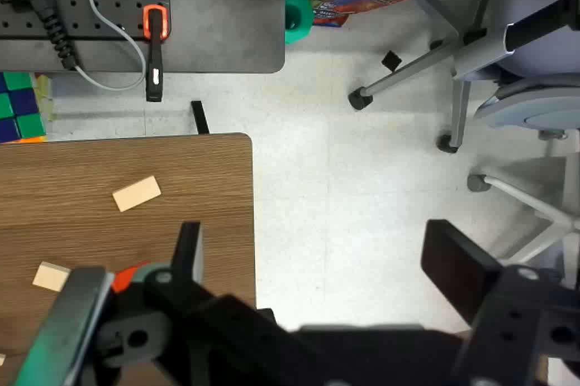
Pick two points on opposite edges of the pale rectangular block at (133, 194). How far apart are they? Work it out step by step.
Physical size ≈ 6.1 cm
Edge pixels: (116, 202), (157, 184)
Size in pixels = √((157 - 116)² + (202 - 184)²) = 45 px
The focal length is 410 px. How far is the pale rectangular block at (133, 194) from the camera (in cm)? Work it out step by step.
Distance = focal length × physical size / size in pixels = 410 × 6.1 / 45 = 55.6 cm
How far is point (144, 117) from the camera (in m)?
1.293
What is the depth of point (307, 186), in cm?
146.2
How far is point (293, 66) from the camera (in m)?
1.366
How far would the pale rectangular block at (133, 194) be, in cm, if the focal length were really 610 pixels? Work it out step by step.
Distance = focal length × physical size / size in pixels = 610 × 6.1 / 45 = 82.7 cm
